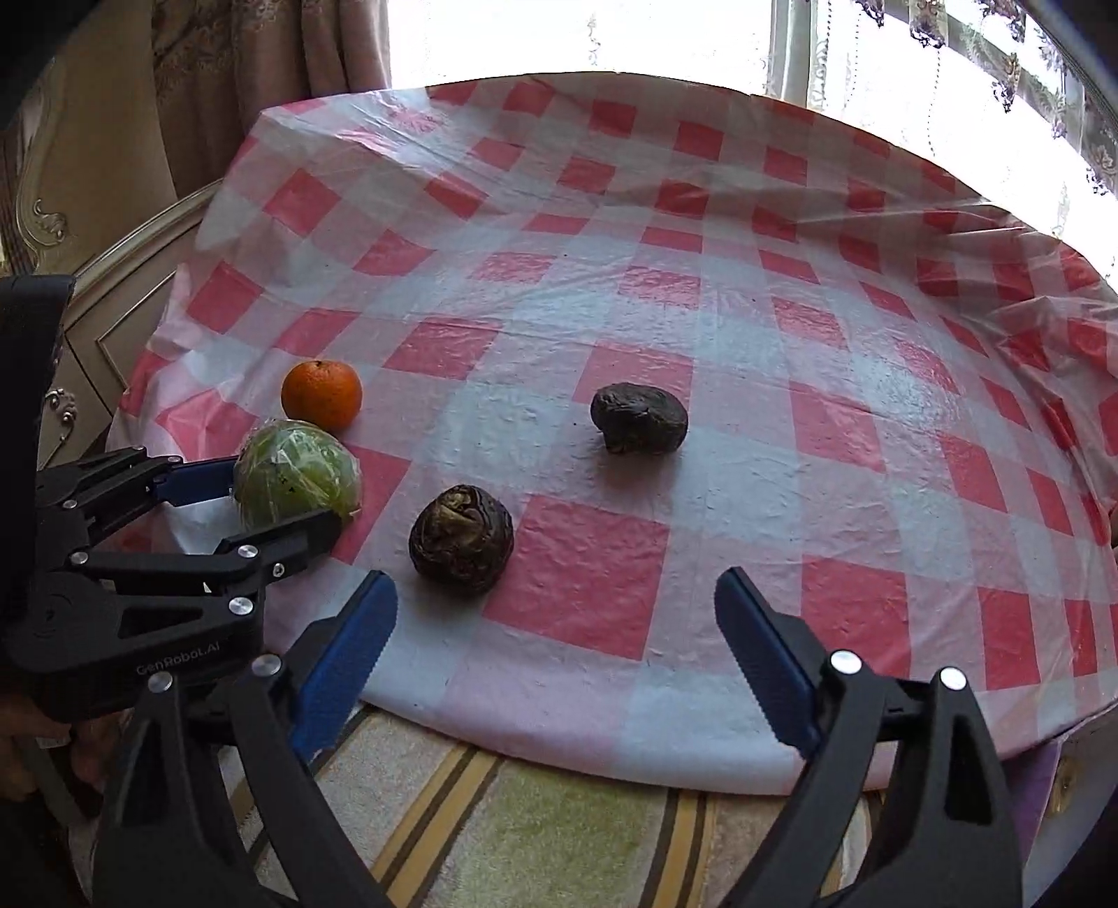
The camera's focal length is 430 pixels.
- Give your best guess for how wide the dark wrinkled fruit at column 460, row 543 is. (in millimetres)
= 34
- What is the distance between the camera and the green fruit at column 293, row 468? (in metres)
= 0.145
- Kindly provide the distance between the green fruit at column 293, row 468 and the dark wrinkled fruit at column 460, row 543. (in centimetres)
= 7.5
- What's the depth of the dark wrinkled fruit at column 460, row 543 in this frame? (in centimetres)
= 13.8
